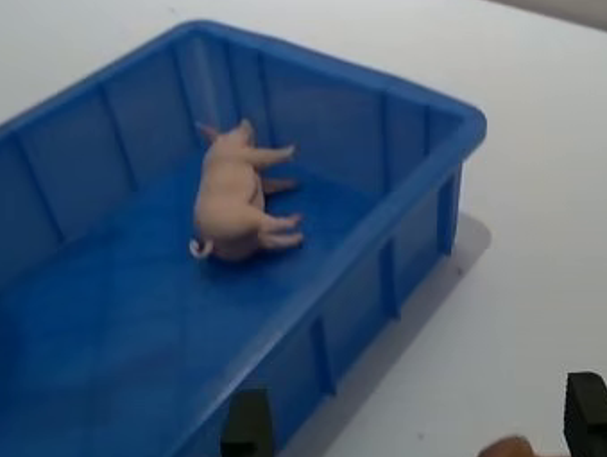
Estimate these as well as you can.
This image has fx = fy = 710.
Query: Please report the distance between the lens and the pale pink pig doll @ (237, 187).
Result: 33.9 cm.
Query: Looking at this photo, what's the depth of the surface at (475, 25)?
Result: 50.6 cm.
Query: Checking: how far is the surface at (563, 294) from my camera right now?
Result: 31.3 cm.
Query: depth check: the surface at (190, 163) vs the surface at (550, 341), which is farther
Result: The surface at (190, 163).
